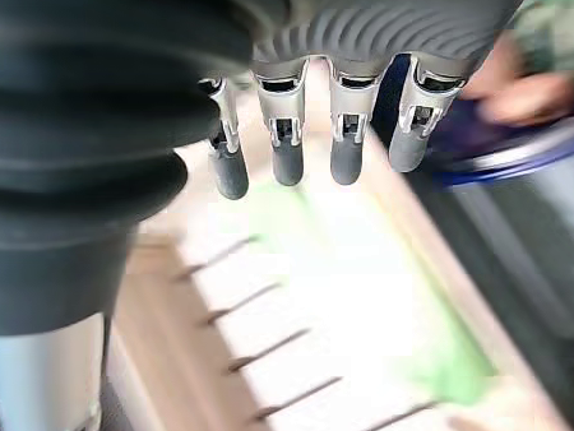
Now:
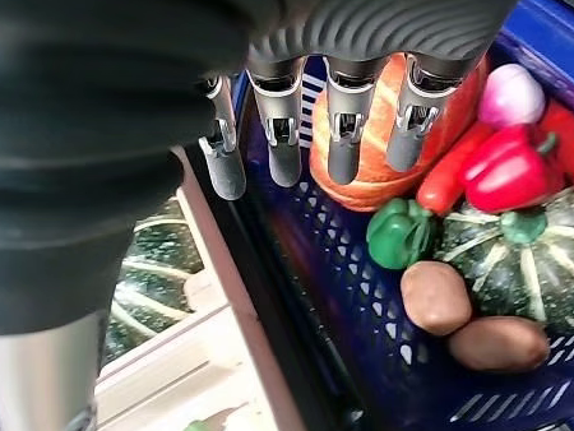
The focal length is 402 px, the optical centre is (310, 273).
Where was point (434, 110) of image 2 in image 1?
on the gripper
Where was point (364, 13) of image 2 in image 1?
on the gripper
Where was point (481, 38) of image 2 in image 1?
on the gripper
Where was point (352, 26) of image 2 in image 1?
on the gripper
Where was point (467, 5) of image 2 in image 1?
on the gripper
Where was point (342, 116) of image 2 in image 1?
on the gripper
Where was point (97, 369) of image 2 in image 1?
on the gripper
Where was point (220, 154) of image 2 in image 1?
on the gripper
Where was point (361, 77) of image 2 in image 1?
on the gripper
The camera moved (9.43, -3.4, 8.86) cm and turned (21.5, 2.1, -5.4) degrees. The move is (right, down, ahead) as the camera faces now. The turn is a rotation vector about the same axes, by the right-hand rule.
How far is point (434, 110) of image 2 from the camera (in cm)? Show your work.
In image 1: it moves with the camera, so can't triangulate
Depth: about 14.4 cm
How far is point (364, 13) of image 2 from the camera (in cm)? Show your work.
In image 1: it moves with the camera, so can't triangulate
Depth: about 7.1 cm
